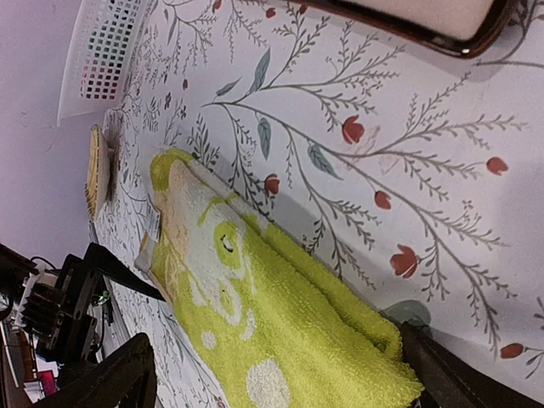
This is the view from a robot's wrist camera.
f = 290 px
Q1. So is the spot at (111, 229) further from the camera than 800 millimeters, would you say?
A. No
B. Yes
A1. A. No

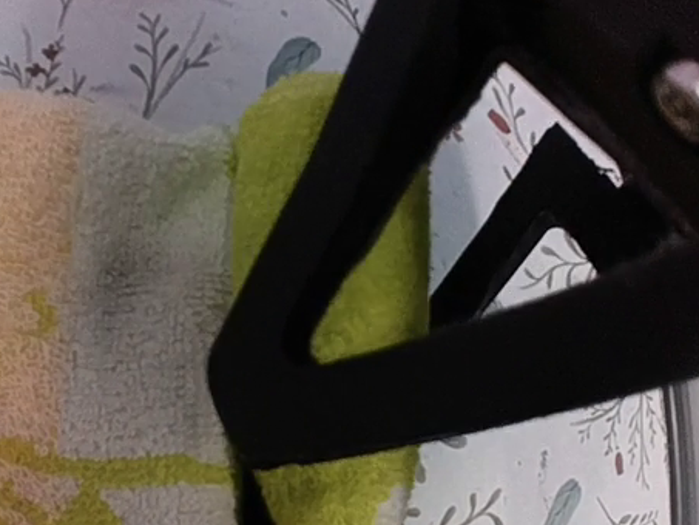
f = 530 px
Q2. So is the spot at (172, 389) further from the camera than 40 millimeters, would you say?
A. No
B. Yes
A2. B. Yes

